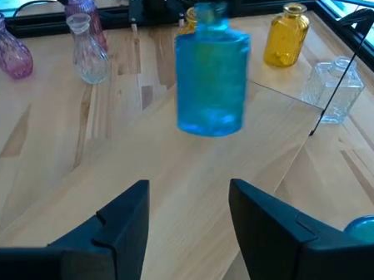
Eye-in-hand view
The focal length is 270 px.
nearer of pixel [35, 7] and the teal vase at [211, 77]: teal vase at [211, 77]
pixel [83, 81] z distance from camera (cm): 49
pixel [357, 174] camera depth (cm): 36
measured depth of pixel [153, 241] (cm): 26
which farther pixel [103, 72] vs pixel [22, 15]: pixel [22, 15]
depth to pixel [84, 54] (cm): 44
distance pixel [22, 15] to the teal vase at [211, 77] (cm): 68
